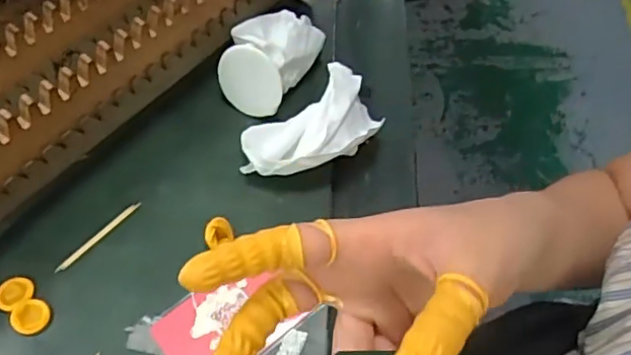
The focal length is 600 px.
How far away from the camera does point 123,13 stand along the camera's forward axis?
42.5 cm

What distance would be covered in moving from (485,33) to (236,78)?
4.239 feet

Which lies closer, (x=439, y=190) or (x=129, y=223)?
(x=129, y=223)

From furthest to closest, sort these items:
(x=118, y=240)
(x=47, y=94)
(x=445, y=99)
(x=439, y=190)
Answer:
(x=445, y=99) → (x=439, y=190) → (x=118, y=240) → (x=47, y=94)

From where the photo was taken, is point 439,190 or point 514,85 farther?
point 514,85

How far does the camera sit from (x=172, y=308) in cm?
35.4

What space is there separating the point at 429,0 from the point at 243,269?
1.52 metres

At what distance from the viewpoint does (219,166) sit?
1.358ft

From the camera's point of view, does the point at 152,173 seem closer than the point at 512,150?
Yes

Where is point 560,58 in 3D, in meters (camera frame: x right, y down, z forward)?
(0.642, -0.312, 1.560)

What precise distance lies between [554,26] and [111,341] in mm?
1601

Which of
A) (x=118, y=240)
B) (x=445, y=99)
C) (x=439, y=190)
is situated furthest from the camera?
(x=445, y=99)

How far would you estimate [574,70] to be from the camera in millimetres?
1544

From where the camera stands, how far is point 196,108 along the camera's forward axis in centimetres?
43.9

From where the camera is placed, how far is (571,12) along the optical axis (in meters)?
1.69

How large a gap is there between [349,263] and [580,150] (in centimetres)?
132.5

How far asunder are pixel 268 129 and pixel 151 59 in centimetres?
9.1

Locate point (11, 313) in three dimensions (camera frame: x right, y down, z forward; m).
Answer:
(-0.177, 0.079, 0.346)

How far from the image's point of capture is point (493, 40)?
156.8 cm

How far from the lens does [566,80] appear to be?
152.2 centimetres

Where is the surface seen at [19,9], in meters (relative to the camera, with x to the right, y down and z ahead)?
(-0.207, -0.118, 0.418)

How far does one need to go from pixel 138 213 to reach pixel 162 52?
110mm

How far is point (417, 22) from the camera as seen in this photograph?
157.0cm
